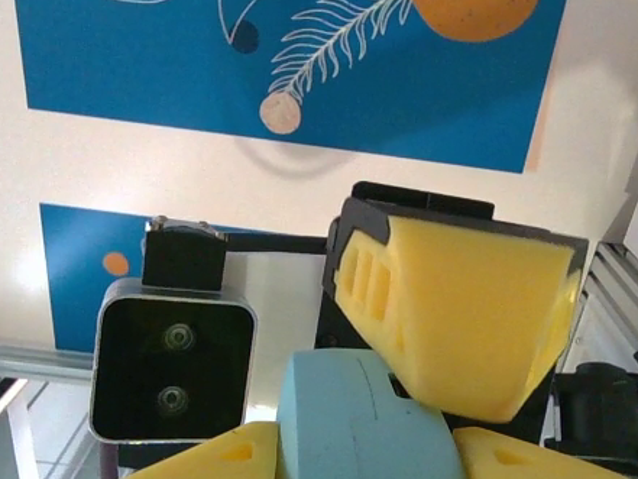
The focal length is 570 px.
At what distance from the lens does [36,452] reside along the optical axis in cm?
395.1

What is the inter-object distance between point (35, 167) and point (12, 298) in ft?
0.698

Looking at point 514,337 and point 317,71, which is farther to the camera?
point 317,71

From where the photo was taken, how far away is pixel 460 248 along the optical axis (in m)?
0.083

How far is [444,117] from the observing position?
67.9 cm

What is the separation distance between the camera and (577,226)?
720mm

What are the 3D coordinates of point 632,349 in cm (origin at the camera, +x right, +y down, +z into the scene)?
(35.2, 12.3, 60.4)

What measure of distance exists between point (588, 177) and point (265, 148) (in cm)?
40.8

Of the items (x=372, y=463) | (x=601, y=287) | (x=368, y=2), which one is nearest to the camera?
(x=372, y=463)

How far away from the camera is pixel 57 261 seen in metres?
0.814

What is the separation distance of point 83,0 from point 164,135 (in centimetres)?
16.9

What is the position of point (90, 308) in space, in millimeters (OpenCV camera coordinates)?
(-325, 100, 840)

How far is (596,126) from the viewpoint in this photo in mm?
665

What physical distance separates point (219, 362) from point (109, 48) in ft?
1.994

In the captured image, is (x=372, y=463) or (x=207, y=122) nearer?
(x=372, y=463)

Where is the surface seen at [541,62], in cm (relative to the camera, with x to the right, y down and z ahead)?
(25.9, -20.5, 64.2)

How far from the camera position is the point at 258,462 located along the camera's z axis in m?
0.078

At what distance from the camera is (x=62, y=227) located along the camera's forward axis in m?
0.791

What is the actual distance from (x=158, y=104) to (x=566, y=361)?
0.642 metres

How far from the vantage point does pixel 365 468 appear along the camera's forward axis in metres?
0.074

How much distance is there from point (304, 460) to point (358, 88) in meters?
0.638

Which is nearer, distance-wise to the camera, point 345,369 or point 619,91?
point 345,369

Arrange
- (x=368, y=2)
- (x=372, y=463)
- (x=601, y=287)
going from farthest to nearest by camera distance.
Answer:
1. (x=601, y=287)
2. (x=368, y=2)
3. (x=372, y=463)
